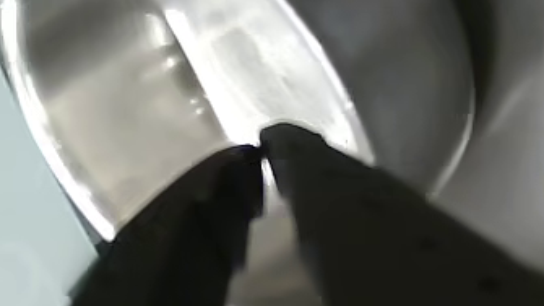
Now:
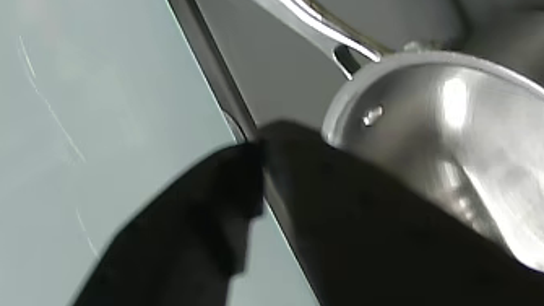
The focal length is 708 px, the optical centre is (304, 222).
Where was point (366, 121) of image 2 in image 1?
out of view
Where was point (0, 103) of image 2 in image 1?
out of view
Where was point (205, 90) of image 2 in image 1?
out of view
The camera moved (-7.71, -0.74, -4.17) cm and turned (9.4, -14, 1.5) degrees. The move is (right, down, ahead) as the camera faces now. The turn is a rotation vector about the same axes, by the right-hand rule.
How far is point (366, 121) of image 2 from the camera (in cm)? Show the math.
In image 1: out of view, so can't triangulate
Depth ≈ 36.3 cm
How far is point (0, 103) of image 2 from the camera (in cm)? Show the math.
In image 1: out of view, so can't triangulate
Depth ≈ 50.3 cm
